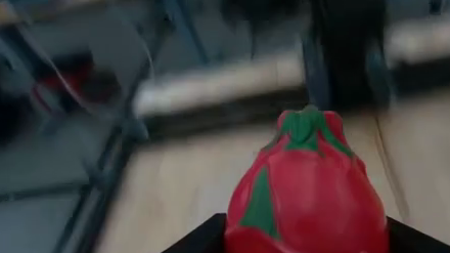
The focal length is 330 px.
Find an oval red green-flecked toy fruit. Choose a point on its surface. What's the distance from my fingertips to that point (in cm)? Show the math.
Where the fingertips would meet: pixel (302, 233), depth ≈ 11.0 cm
Oval red green-flecked toy fruit: pixel (308, 245), depth ≈ 7.9 cm
Ahead = object depth - fingertip depth = 7.9 - 11.0 = -3.1 cm
Right of the fingertips ≈ -0.1 cm
Down from the fingertips ≈ -0.2 cm
Distance = √(ahead² + right² + down²) = √((-3.1)² + (-0.1)² + (-0.2)²) = 3.1 cm
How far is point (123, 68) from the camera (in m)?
2.583
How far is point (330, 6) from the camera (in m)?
0.371
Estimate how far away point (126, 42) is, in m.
2.872
